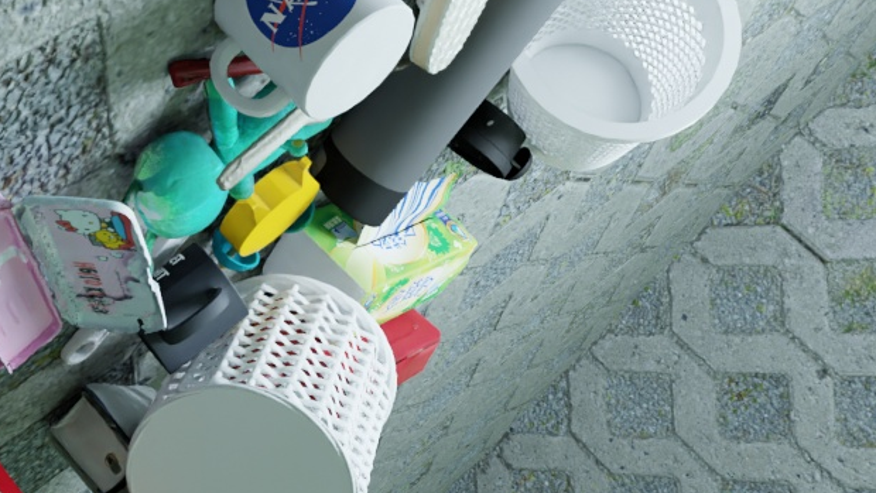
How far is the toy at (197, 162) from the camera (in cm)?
90.0
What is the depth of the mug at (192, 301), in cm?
98.7
